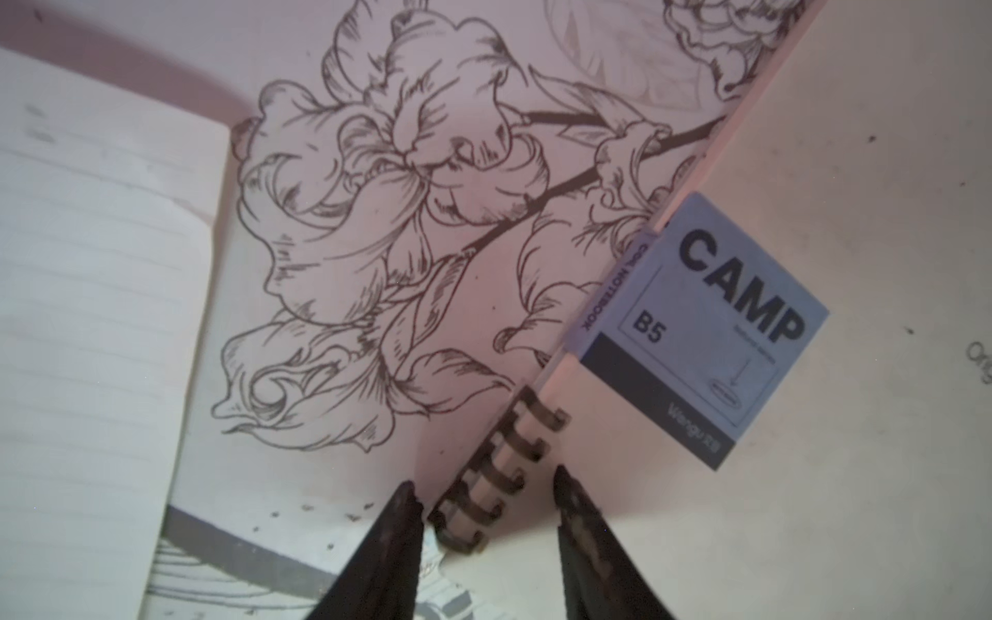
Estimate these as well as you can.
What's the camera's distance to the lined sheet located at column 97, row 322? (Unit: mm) It's roughly 89 millimeters from the lens.
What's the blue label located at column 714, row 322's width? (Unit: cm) Roughly 5.7 centimeters.
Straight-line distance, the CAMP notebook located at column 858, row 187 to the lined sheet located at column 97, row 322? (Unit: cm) I get 21.3 centimeters.
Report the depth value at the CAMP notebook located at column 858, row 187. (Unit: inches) Close to 4.1 inches.
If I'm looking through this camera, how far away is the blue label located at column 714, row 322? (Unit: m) Approximately 0.101 meters.
